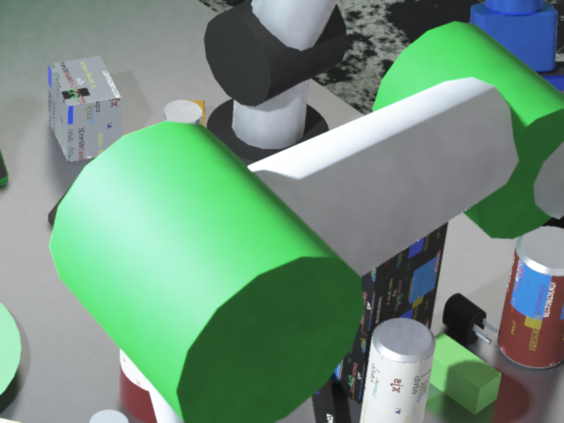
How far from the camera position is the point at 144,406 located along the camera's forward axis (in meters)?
1.681

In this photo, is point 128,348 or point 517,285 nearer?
point 128,348

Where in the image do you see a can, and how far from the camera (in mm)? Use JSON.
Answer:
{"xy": [535, 300], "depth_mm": 1726}

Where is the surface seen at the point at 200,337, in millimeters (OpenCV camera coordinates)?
(-36, 56, 865)

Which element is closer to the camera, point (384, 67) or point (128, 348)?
point (128, 348)

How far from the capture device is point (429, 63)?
1323mm

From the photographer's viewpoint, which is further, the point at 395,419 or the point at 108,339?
the point at 108,339

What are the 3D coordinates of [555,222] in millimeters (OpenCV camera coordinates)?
(418, 17, 2969)

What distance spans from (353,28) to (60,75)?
149.7 cm

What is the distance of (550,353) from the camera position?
1.766m

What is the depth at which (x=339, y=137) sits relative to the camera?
108.2 cm

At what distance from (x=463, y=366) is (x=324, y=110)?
0.429 metres

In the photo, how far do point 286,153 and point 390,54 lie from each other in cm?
232.5

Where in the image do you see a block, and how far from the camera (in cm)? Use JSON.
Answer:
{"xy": [463, 374], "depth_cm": 172.1}

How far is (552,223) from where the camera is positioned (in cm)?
296.2

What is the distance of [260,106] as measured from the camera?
1915 millimetres

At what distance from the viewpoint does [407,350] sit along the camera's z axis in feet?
5.226

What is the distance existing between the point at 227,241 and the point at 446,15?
8.587 ft

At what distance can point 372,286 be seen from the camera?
1640 mm
